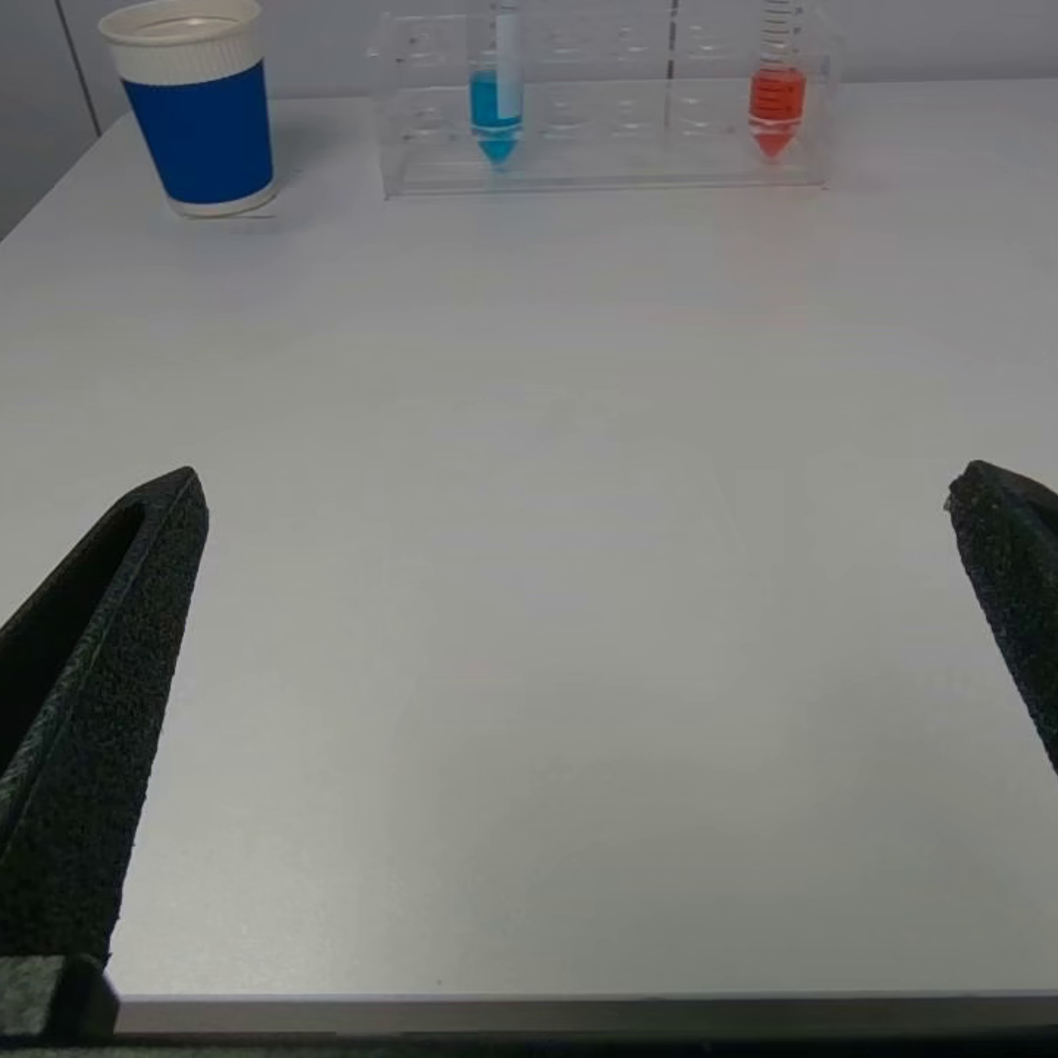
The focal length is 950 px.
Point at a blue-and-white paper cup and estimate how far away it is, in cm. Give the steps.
Position in the image: (188, 49)
Endpoints: (134, 112), (265, 101)
Apparent size = √((265 - 134)² + (112 - 101)²) = 131 px
Actual size ≈ 6.4 cm
Depth = focal length · actual size / apparent size = 950 · 6.4 / 131 = 46.4 cm
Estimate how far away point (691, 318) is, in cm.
41.1
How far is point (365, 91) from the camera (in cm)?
64.9
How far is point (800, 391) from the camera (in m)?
0.367
